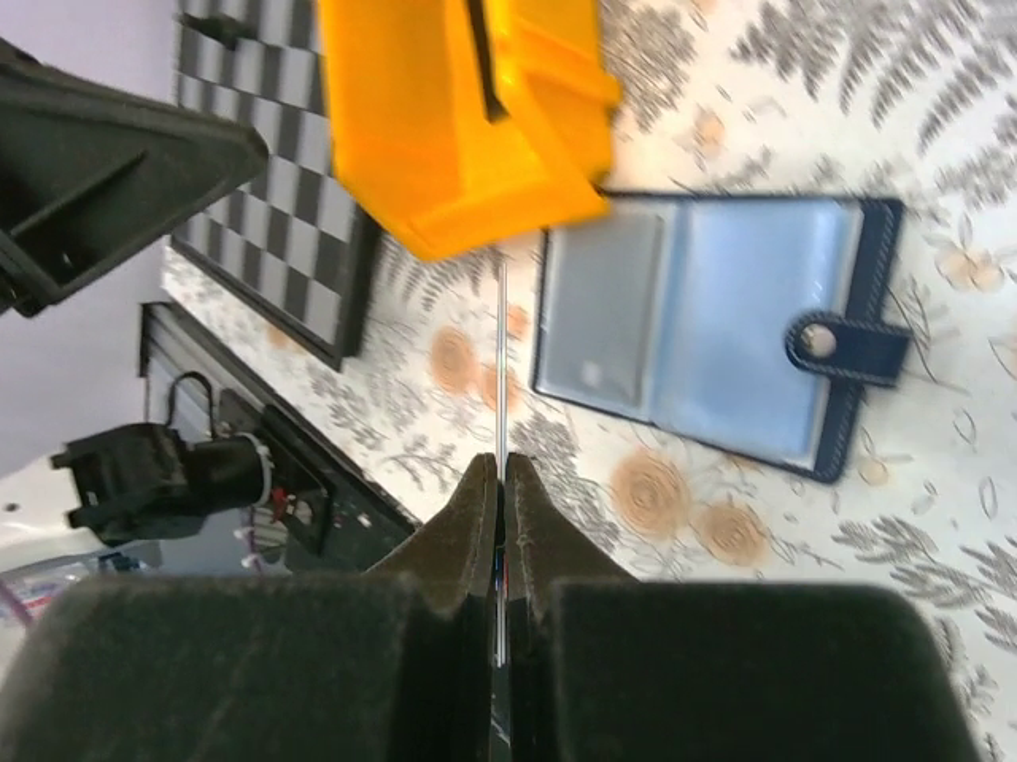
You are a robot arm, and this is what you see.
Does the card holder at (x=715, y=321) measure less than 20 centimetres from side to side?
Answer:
yes
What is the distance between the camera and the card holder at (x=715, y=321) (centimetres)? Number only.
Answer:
25.2
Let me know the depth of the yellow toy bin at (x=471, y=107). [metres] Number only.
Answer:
0.341
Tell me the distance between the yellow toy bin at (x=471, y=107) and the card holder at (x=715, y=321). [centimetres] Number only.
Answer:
18.7
